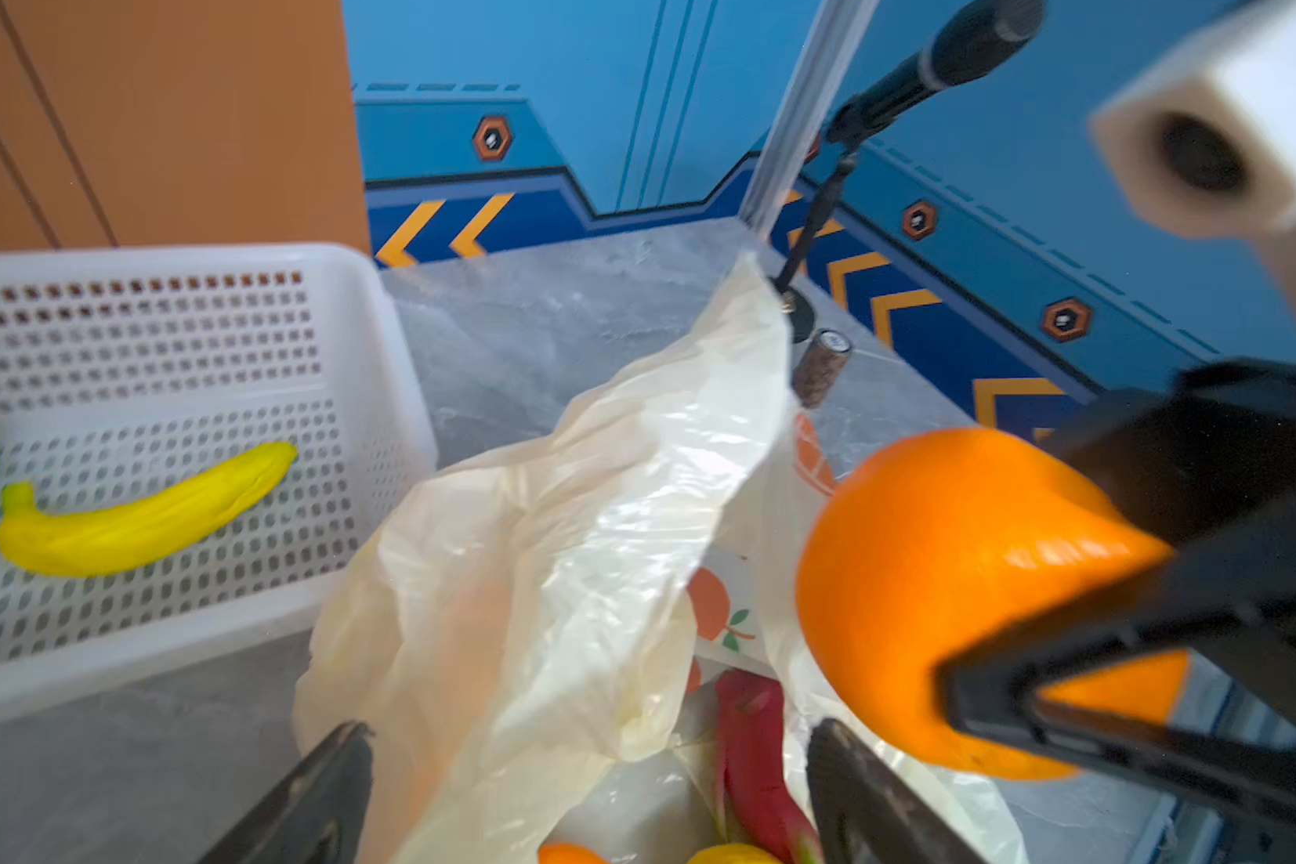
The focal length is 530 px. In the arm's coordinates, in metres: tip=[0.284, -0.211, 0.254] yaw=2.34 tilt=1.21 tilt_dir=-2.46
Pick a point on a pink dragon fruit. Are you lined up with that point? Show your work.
Pink dragon fruit: at (752, 762)
Going straight down, the gripper lands at: (549, 812)
Error right in the picture ≈ 0.126 m
Error up in the picture ≈ 0.047 m
Picture right, in the arm's axes = (cos(yaw), sin(yaw)) = (cos(2.34), sin(2.34)) = (-0.696, 0.718)
Picture up, in the arm's axes = (-sin(yaw), cos(yaw)) = (-0.718, -0.696)
Move = error right · picture right + error up · picture up = 0.126 · (-0.696, 0.718) + 0.047 · (-0.718, -0.696) = (-0.121, 0.058) m
Target = tip + move = (0.284, -0.211) + (-0.121, 0.058) = (0.163, -0.153) m
Distance to move = √((-0.121)² + 0.058²) = 0.134 m
Lined up (within 0.02 m)? 0.134 ≥ 0.02, so no
